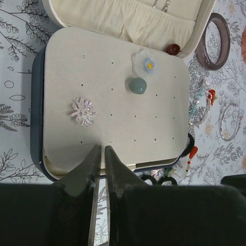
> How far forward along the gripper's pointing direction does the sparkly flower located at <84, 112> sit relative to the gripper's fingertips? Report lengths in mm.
18
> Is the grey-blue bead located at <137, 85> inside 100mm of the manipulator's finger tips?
Yes.
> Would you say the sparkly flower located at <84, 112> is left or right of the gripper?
left
